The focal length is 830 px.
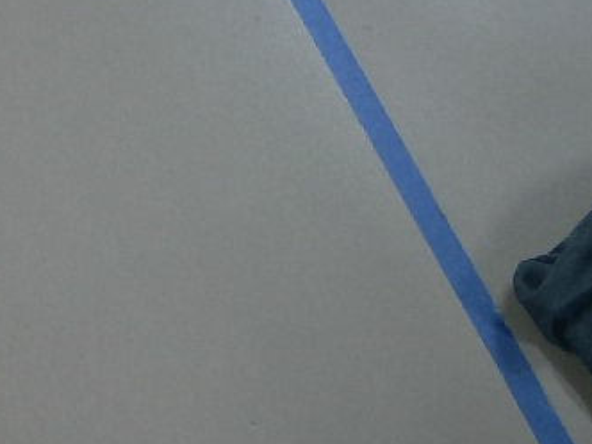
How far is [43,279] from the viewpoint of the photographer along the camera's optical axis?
254 mm

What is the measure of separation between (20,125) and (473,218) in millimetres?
147

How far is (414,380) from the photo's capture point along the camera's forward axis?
0.25 metres

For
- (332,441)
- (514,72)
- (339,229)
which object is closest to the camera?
(332,441)

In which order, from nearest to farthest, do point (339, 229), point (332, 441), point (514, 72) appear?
point (332, 441) → point (339, 229) → point (514, 72)

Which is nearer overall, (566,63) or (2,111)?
(2,111)

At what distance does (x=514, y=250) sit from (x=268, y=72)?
0.335 feet

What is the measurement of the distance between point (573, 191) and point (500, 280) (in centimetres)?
4.3

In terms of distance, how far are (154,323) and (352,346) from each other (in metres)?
0.06

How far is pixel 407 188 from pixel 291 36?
0.220 feet

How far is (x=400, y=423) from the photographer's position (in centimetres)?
24.7

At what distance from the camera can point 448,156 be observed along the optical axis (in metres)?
0.28

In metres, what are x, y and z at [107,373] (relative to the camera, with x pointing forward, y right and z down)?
(0.246, -0.054, 0.044)

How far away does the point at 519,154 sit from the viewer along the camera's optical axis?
281 millimetres

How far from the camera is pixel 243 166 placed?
0.27 meters

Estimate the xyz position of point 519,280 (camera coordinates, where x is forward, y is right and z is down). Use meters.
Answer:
(0.259, 0.071, 0.019)

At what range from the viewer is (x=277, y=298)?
0.844 ft

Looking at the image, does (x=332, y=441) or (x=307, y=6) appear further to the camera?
(x=307, y=6)

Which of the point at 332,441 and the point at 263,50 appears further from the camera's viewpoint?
the point at 263,50

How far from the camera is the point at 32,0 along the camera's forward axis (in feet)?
0.94

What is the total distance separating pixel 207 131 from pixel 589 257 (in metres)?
0.13

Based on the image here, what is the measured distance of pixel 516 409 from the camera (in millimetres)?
251

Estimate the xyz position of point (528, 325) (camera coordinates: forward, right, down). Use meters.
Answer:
(0.261, 0.075, 0.033)
